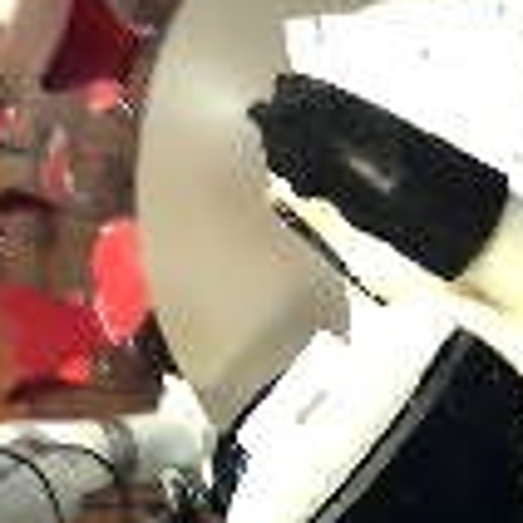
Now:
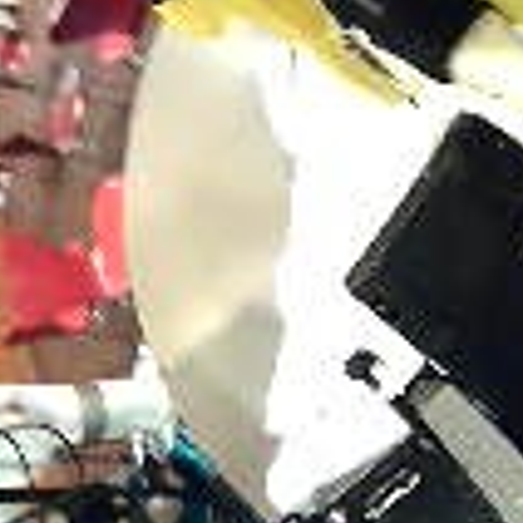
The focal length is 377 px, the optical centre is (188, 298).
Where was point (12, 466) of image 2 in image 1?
[30, 511]
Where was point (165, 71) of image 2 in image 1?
[172, 84]
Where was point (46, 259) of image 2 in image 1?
[47, 307]
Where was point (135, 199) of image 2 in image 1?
[150, 215]
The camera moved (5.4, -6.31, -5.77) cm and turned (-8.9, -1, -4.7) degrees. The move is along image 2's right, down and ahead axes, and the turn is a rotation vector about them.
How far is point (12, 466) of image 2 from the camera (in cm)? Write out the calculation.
Match in image 1: (30, 511)
Lens distortion: too large to triangulate
Estimated depth ≈ 43.1 cm
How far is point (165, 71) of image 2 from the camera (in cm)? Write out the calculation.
Match in image 1: (172, 84)
Lens distortion: too large to triangulate
Estimated depth ≈ 57.7 cm
